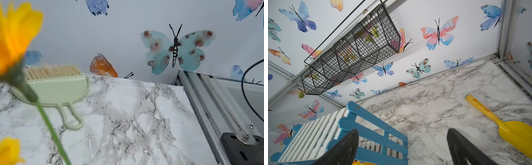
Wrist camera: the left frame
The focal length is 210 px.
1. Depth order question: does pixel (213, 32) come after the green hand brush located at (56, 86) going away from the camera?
yes
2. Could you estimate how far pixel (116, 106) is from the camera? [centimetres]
33.2cm, roughly.
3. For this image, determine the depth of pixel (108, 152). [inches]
Looks like 9.8in.
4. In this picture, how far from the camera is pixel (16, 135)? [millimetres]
252mm or so.
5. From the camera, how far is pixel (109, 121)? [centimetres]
Somewhere near 29.8cm.
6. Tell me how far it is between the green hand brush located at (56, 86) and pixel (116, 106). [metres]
Roughly 0.098m.
